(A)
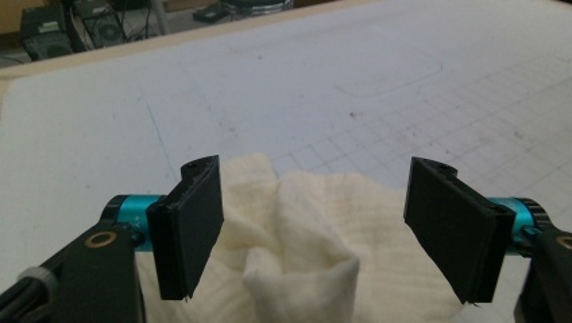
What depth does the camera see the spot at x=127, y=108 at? 29.3 cm.
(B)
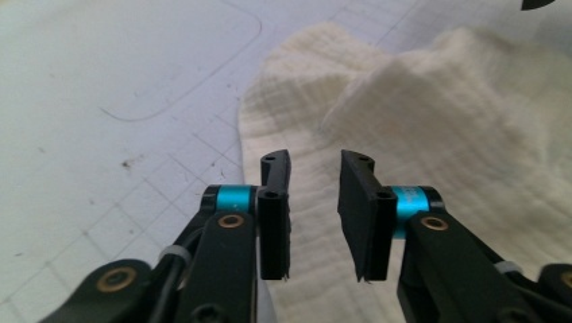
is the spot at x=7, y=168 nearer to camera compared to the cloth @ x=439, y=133 No.
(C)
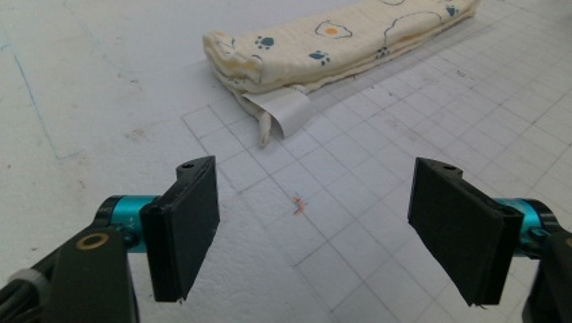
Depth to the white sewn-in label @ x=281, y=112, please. 18.0 cm.
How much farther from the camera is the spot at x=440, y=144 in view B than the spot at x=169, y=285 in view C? 6.2 cm.
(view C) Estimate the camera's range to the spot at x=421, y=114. 20.6 cm.
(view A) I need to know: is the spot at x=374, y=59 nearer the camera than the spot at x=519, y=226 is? No.
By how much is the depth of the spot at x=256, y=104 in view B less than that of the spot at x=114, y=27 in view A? 119.0 cm.
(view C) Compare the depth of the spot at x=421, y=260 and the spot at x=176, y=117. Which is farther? The spot at x=176, y=117.
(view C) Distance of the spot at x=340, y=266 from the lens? 13.5 cm.
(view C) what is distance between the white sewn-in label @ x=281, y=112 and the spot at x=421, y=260 11.1 cm.
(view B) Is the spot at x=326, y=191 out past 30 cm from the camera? No.
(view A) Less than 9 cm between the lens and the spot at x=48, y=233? No.
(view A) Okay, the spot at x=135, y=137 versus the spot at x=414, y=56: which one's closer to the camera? The spot at x=135, y=137.
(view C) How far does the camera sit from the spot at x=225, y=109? 19.7 cm.
